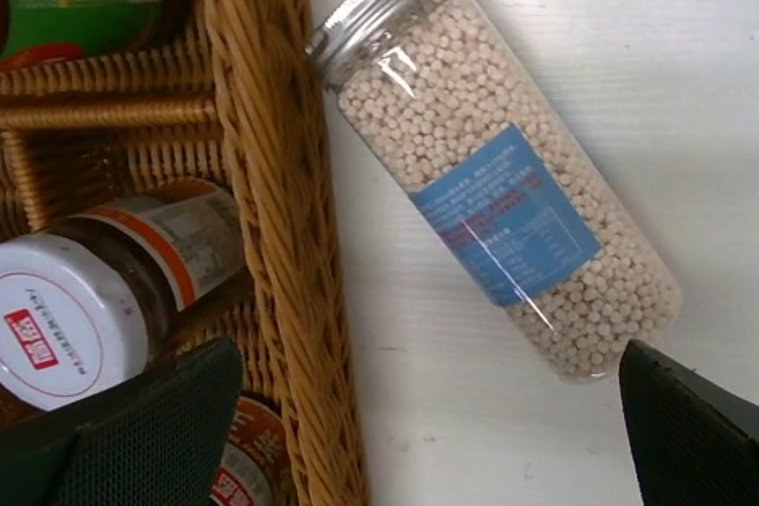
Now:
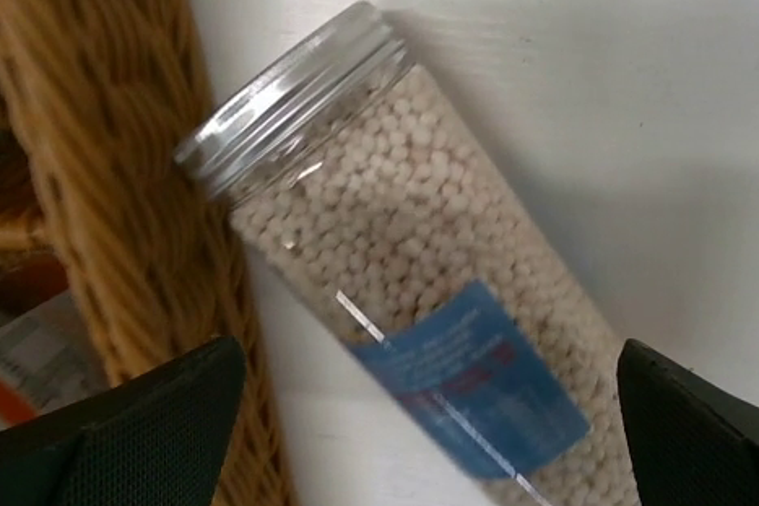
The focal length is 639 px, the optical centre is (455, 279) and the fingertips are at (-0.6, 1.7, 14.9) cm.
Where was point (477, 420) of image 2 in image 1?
[514, 239]
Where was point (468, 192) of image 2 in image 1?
[504, 72]
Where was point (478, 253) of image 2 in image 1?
[512, 111]
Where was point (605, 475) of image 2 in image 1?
[615, 292]
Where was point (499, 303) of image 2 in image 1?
[528, 145]
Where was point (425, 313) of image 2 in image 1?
[475, 152]
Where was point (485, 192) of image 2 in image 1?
[515, 74]
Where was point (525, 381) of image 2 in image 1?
[550, 204]
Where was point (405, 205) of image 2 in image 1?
[460, 83]
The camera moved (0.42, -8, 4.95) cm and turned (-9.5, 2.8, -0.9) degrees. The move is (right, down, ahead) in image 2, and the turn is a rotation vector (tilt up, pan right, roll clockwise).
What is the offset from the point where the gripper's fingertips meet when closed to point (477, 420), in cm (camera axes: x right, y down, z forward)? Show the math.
Same point in image 1: (514, 239)
Lens distortion: small
Corrected for the turn = (514, 239) rotated by (9.5, -2.8, 0.9) degrees = (485, 132)
Disparity in y = 132 - 420 = -288 px
Pixels from centre = 132 - 279 = -147 px
Depth = (focal length * move down - pixels from centre * move ahead) / disparity = (639 * (-8) - (-147) * 4.95) / (-288) = (-5112 - (-727.65)) / (-288) = -4384.35 / (-288) = 15.2 cm
Right of the camera = (x - centre x) * depth / focal length = (477 - 455) * 15.2 / 639 = 0.5 cm
Down from the camera = (y - centre y) * depth / focal length = (420 - 279) * 15.2 / 639 = 3.4 cm
From the fingertips = (right, down, depth) - fingertips = (0.5, 3.4, 15.2) - (-0.6, 1.7, 14.9) = (1.1, 1.7, 0.3) cm
Between the fingers? maybe
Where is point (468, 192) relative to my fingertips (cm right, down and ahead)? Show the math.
Same point in image 1: (504, 72)
Lens distortion: small
Corrected for the turn = (504, 72) rotated by (9.5, -2.8, 0.9) degrees = (479, -52)
Disparity in y = -52 - 192 = -244 px
Pixels from centre = -52 - 279 = -331 px
Depth = (focal length * move down - pixels from centre * move ahead) / disparity = (639 * (-8) - (-331) * 4.95) / (-244) = (-5112 - (-1638.45)) / (-244) = -3473.55 / (-244) = 14.2 cm
Right of the camera = (x - centre x) * depth / focal length = (468 - 455) * 14.2 / 639 = 0.3 cm
Down from the camera = (y - centre y) * depth / focal length = (192 - 279) * 14.2 / 639 = -1.9 cm
From the fingertips = (right, down, depth) - fingertips = (0.3, -1.9, 14.2) - (-0.6, 1.7, 14.9) = (0.9, -3.6, -0.7) cm
Between the fingers? no
